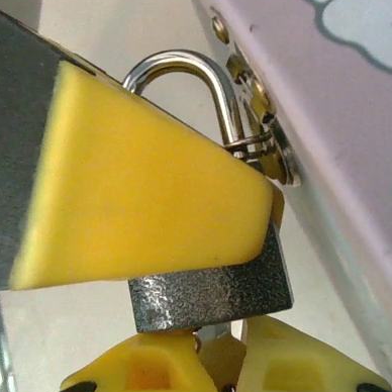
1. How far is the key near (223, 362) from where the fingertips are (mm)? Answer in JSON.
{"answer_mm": 19}
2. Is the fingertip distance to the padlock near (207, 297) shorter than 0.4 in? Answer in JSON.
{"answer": false}
